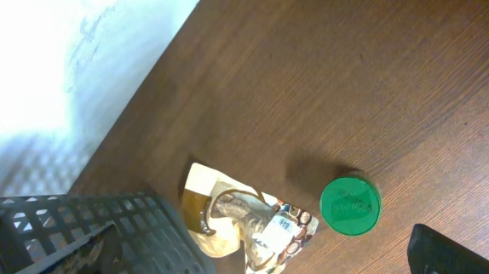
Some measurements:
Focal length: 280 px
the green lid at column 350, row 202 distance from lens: 31 cm
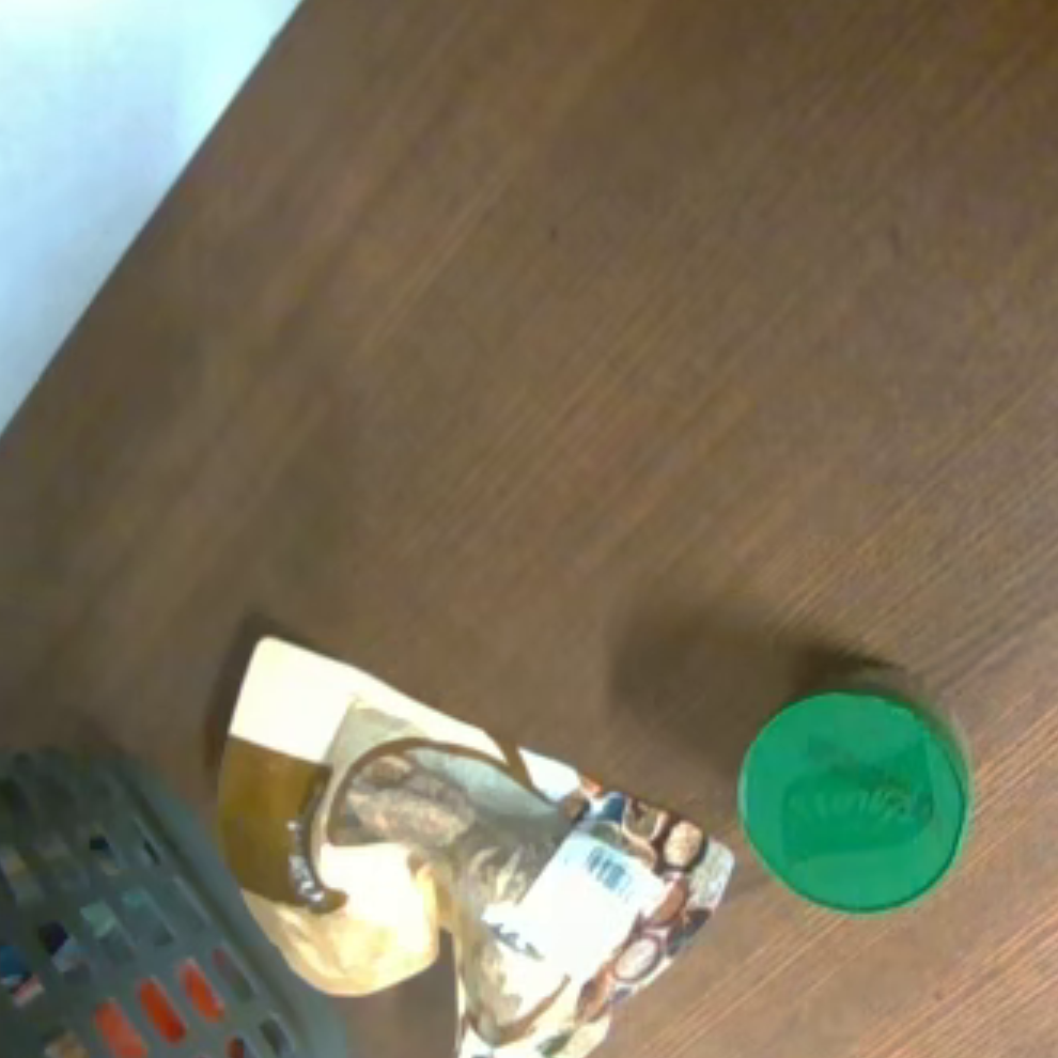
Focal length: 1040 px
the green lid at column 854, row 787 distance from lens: 31 cm
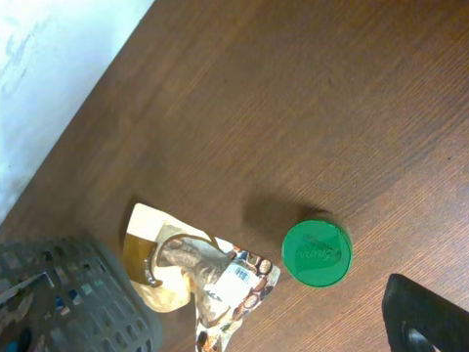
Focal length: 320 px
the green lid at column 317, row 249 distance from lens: 31 cm
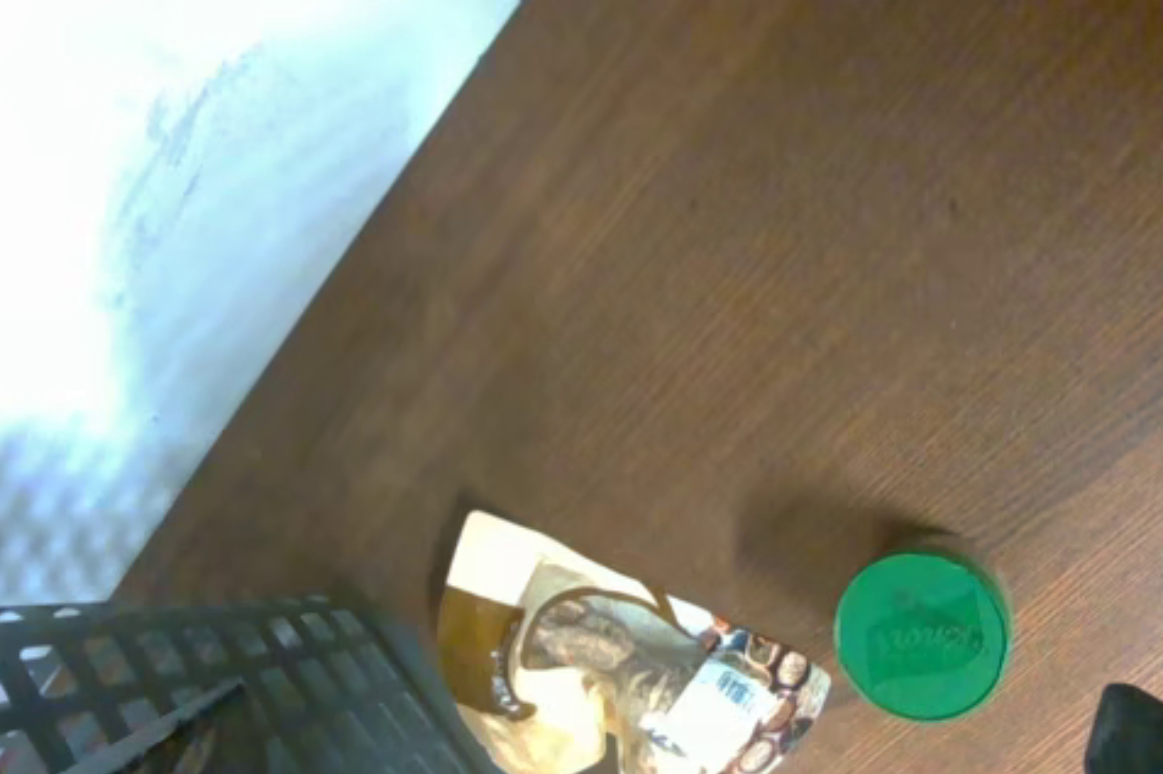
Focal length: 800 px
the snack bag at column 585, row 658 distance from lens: 42 cm
